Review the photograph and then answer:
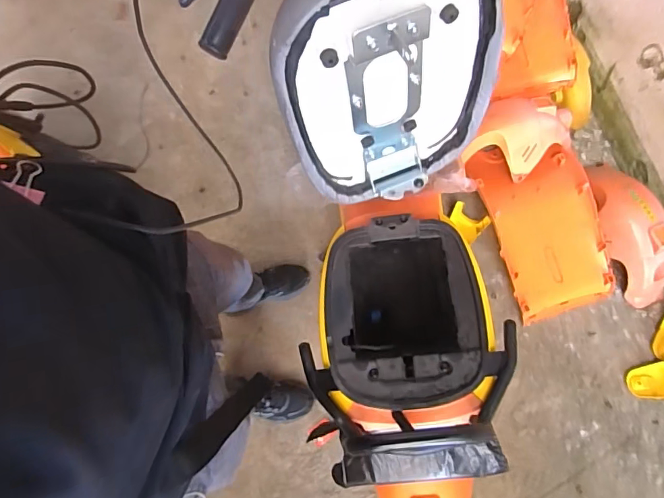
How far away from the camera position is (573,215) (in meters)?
1.304

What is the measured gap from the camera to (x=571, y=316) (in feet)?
4.407

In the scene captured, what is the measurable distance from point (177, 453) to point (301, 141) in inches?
13.98

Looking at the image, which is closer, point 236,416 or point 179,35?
point 236,416

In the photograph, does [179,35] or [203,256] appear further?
[179,35]

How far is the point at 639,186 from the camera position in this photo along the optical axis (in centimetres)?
125.8

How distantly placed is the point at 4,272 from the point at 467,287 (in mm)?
636

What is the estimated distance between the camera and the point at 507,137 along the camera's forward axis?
49.77 inches

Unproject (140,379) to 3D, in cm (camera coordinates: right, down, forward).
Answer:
(-13.1, 8.9, 31.6)

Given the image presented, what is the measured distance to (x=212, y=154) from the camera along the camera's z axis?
4.917 feet

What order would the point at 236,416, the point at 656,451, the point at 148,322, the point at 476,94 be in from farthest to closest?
the point at 656,451 → the point at 476,94 → the point at 236,416 → the point at 148,322

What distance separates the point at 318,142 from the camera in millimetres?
642

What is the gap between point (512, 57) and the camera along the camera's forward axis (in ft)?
4.607

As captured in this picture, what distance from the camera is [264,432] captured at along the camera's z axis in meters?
1.261

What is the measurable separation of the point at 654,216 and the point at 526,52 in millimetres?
629

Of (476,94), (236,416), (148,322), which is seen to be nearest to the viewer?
(148,322)

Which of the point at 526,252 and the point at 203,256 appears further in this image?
the point at 526,252

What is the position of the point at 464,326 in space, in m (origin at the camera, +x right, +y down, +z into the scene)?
(0.212, 0.123, 0.714)

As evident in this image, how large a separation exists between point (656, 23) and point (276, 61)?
4.022 ft

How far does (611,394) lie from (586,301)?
26.7 centimetres

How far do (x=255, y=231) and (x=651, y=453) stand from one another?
1.308 metres

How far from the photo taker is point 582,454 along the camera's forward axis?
1.233 meters

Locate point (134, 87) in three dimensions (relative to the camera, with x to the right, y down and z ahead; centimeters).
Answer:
(-68.1, -56.0, 157.1)
